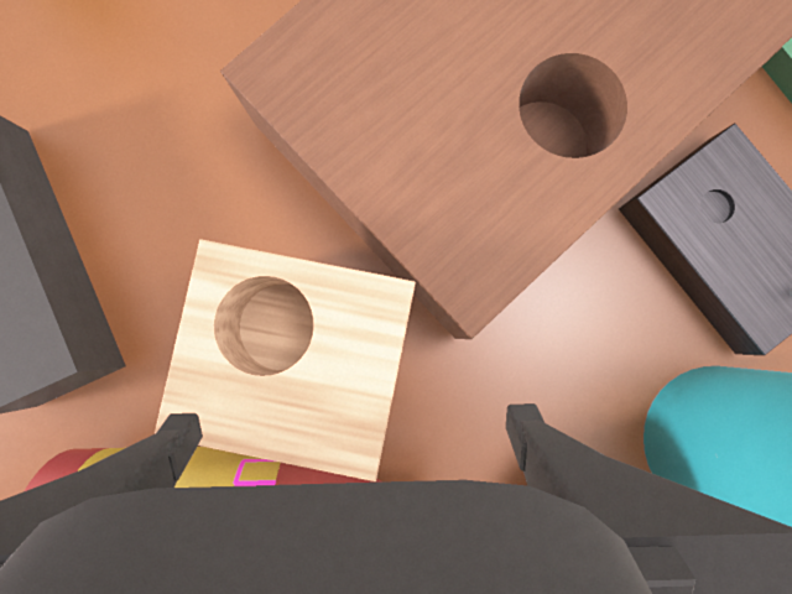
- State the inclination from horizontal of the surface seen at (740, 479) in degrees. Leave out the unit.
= 90
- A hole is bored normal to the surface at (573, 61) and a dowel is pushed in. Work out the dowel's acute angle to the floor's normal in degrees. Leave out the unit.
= 90
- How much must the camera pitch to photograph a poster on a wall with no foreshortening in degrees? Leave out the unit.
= 86
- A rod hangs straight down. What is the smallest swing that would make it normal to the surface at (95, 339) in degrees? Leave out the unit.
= 90
